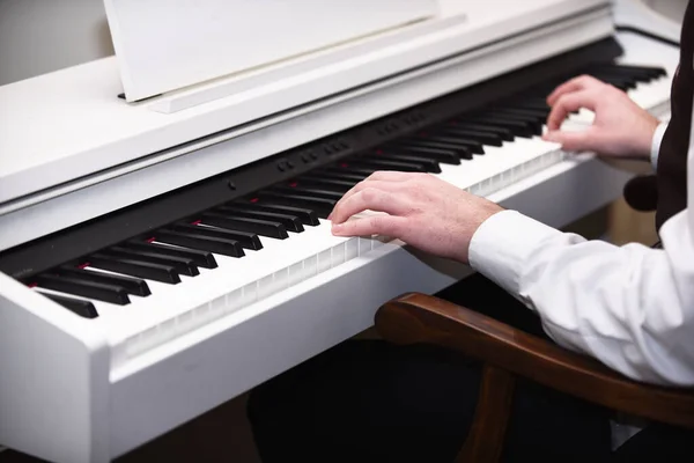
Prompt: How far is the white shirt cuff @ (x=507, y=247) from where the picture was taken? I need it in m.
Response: 1.50m.

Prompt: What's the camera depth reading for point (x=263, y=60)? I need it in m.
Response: 1.80m.

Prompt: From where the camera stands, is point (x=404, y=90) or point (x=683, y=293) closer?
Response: Point (x=683, y=293).

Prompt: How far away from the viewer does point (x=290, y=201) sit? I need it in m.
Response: 1.71m.

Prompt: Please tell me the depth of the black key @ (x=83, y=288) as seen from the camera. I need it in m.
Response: 1.49m.

